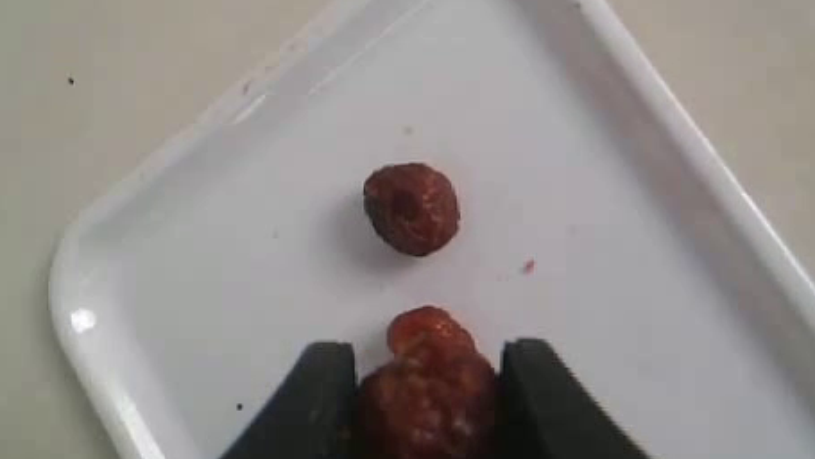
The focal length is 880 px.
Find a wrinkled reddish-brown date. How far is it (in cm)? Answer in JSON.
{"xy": [425, 411], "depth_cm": 10.2}
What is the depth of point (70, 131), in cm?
29.3
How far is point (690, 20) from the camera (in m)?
0.227
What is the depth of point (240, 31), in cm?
27.0
